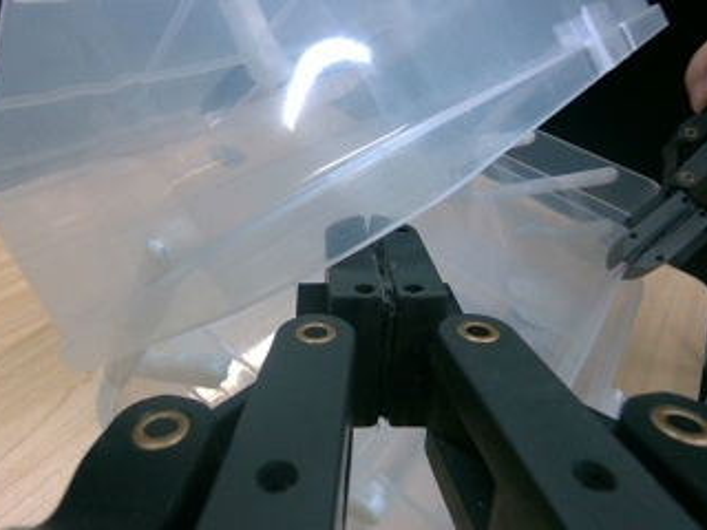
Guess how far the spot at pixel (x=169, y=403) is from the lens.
0.062 meters.
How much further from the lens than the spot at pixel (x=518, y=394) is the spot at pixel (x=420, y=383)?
0.024 meters.
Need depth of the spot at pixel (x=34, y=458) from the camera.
0.266 meters.
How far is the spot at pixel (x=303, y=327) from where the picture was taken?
0.079 meters.
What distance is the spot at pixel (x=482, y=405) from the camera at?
0.062 meters.
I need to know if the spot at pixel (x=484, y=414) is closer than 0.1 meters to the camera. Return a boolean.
True
